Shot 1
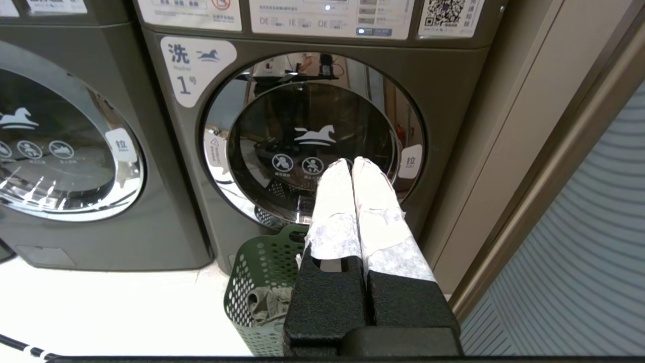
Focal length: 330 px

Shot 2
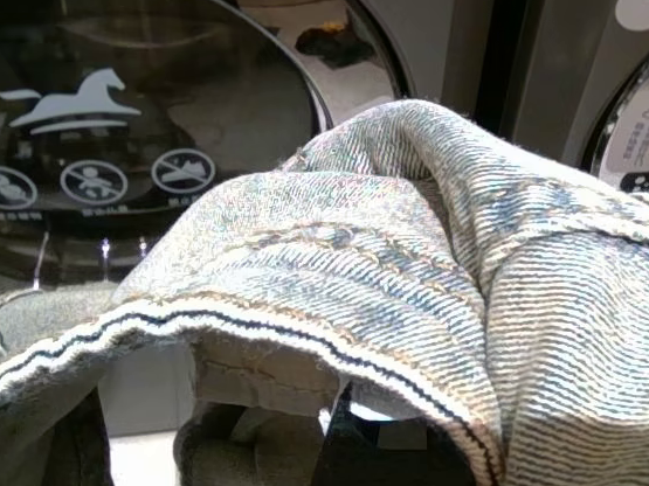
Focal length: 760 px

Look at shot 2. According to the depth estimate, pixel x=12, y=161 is 64.0 centimeters from the camera.
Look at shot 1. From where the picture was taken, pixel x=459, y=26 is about 57.4 centimeters away.
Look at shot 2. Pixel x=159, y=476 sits 100.7 centimeters from the camera.
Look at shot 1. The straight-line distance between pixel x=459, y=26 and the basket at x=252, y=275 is 83.6 centimeters.
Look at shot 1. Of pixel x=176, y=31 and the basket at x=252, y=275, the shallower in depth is pixel x=176, y=31.
